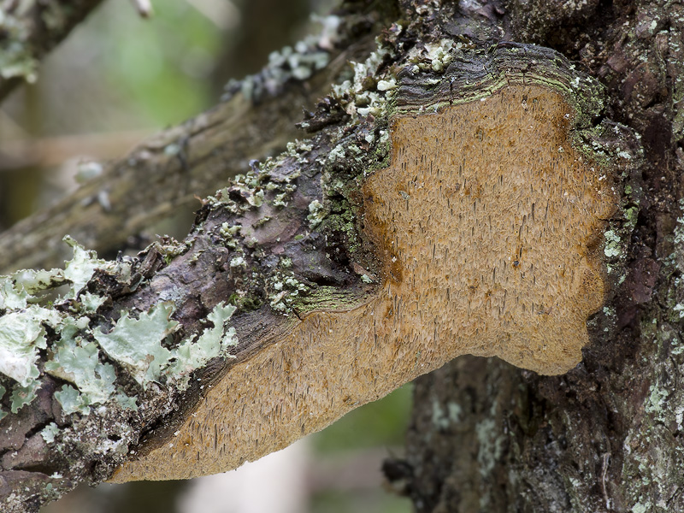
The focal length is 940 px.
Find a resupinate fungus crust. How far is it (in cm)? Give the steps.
Pixel: (440, 274)
Edges: (112, 480), (594, 107)
Size in pixels = √((594 - 112)² + (480 - 107)²) = 609 px
Actual size ≈ 12.5 cm
Distance = focal length × actual size / size in pixels = 940 × 12.5 / 609 = 19.3 cm
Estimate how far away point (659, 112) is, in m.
0.192
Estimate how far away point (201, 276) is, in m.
0.186
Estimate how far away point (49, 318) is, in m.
0.179
